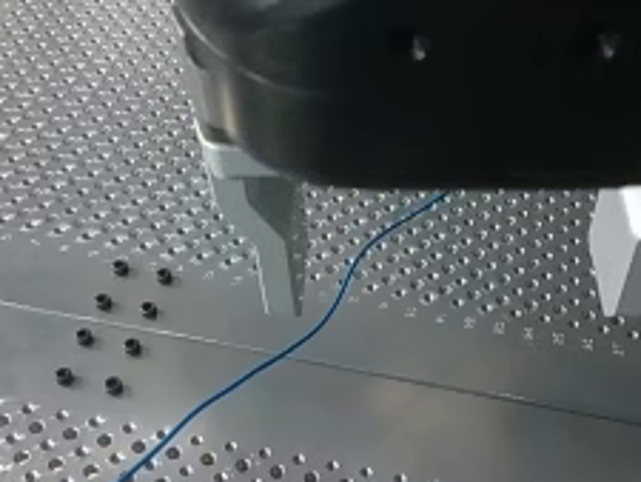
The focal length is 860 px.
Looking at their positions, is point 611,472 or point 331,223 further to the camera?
point 331,223

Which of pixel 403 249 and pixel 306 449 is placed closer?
pixel 306 449

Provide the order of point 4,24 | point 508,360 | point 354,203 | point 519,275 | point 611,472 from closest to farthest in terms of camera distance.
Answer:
point 611,472 → point 508,360 → point 519,275 → point 354,203 → point 4,24

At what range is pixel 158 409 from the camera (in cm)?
51.8

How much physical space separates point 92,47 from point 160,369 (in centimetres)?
35.0

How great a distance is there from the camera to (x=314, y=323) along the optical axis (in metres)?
0.567

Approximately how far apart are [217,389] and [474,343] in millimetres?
167

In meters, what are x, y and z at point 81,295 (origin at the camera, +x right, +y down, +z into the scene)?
(-0.155, 0.035, 0.577)

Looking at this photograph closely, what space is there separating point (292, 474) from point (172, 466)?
67mm

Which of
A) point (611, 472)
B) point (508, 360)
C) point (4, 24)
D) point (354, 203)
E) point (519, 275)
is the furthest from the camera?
point (4, 24)

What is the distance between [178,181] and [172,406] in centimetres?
19.8

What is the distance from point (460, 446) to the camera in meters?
0.506

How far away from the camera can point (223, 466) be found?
493 mm

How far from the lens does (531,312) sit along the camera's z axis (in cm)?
58.1

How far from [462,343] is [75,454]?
245 millimetres

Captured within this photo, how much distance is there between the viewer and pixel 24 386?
1.729 feet

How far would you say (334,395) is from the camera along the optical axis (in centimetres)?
52.9

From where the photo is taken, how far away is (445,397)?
530mm

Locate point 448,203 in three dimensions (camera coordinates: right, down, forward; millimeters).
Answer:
(97, -28, 651)

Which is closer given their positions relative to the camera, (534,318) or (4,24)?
(534,318)

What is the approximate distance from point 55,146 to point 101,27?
0.164 meters

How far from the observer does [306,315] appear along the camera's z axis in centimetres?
57.1

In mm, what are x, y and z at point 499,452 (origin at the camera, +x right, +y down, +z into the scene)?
(106, 125, 505)
